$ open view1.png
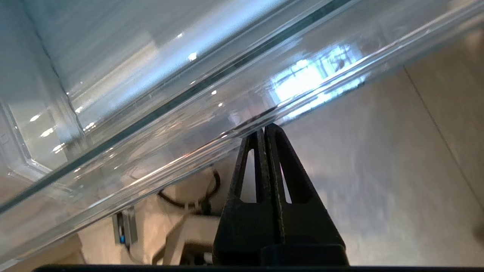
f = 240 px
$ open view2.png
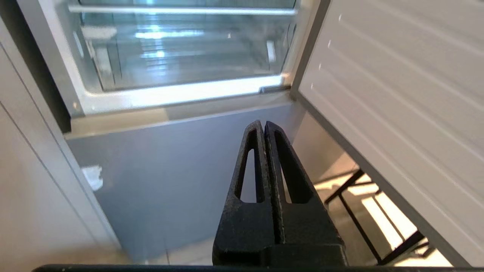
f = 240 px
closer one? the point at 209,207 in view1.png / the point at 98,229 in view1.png point at 209,207 in view1.png
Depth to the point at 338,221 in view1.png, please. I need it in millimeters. 1016
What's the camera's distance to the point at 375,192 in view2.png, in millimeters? 1392
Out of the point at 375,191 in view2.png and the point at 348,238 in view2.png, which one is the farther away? point at 375,191 in view2.png
